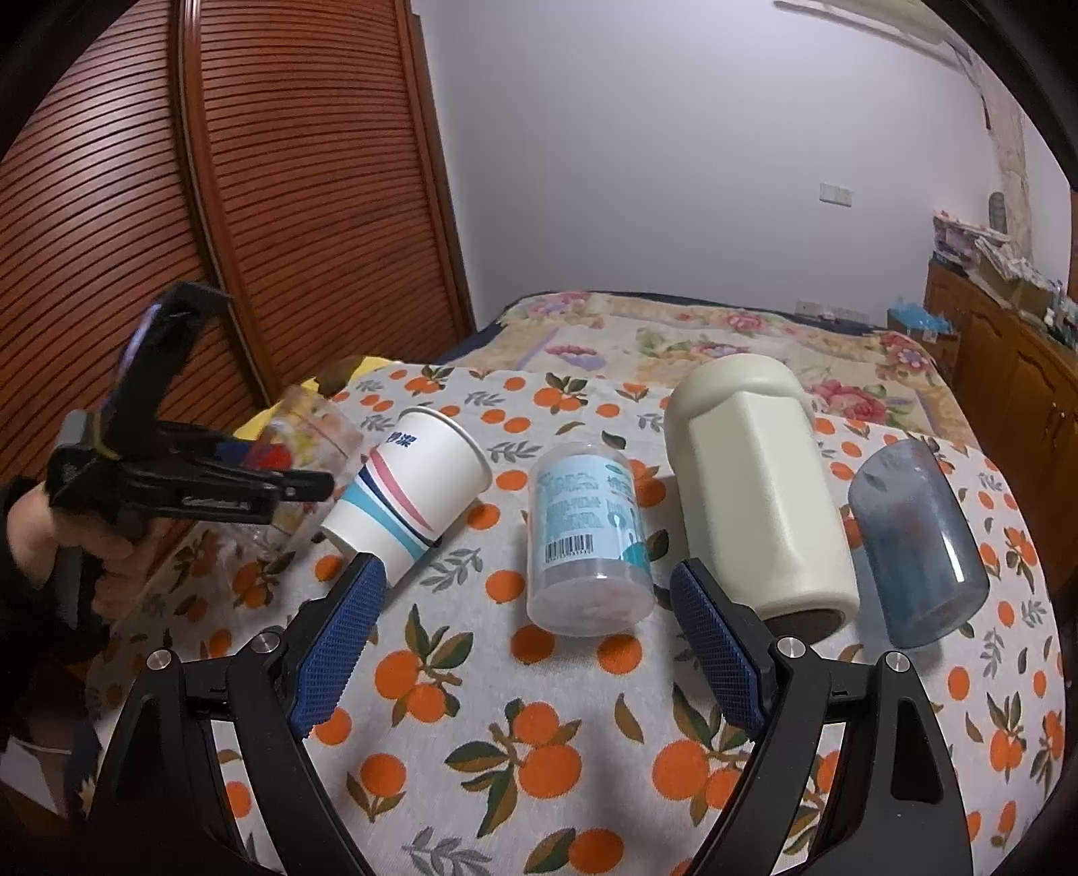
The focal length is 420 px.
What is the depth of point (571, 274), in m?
2.050
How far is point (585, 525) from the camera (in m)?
0.166
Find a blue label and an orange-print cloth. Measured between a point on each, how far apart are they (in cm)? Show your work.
Blue label: pixel (585, 500), depth ≈ 17.7 cm
Orange-print cloth: pixel (484, 743), depth ≈ 14.2 cm
Offset in the image plane ≈ 11.2 cm
Depth offset = 17.7 - 14.2 = 3.5 cm
Straight-line distance = √(offset in the image plane² + depth offset²) = √(11.2² + 3.5²) = 11.7 cm
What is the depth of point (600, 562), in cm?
15.2
